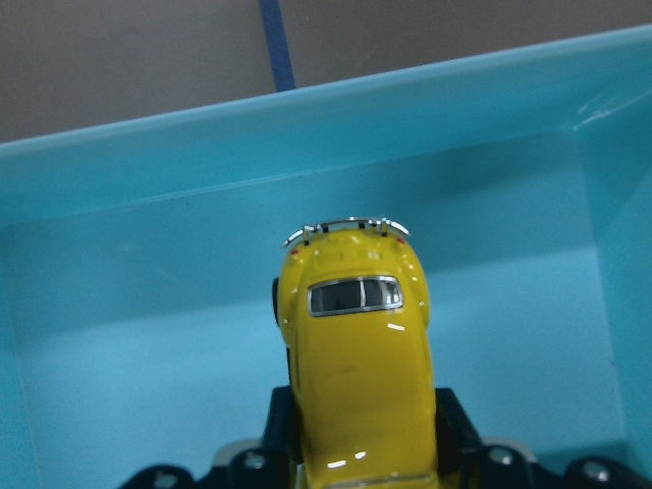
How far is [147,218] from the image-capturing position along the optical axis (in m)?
0.243

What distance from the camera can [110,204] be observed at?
24.0 cm

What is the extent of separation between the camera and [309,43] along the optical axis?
242 mm

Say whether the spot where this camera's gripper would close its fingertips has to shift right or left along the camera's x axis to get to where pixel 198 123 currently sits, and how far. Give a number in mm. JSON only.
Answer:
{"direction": "left", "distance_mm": 53}

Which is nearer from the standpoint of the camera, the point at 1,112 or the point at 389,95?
the point at 389,95

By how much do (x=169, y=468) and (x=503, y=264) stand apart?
7.27 inches

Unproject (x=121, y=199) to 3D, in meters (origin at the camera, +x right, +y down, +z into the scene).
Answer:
(-0.103, -0.023, 0.236)

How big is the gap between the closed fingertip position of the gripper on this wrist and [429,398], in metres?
0.034

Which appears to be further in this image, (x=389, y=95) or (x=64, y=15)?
(x=64, y=15)

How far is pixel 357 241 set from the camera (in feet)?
0.477

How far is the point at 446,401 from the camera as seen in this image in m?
0.143

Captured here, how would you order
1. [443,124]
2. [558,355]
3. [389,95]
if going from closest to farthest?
[389,95] → [443,124] → [558,355]

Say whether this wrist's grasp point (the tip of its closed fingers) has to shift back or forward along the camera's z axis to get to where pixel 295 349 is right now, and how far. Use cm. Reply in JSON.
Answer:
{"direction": "back", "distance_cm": 1.9}

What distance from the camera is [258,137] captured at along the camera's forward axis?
0.172 metres

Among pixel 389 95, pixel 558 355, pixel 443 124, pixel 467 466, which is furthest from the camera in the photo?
pixel 558 355

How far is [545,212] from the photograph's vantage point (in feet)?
0.772

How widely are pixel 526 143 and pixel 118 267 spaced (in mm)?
216

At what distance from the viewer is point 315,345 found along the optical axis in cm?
13.3

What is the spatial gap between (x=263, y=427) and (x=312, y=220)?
0.362ft

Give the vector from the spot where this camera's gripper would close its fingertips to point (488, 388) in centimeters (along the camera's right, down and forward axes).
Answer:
(6.9, 1.5, 7.9)

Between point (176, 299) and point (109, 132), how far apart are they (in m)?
0.117

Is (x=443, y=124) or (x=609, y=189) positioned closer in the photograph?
(x=443, y=124)

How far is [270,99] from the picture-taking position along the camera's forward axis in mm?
145

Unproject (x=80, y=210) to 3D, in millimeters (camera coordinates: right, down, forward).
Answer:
(-126, -17, 241)

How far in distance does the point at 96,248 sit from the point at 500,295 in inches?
8.19

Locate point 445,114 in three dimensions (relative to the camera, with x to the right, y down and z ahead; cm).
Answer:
(4.5, -5.0, 18.2)

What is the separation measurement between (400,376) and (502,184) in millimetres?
140
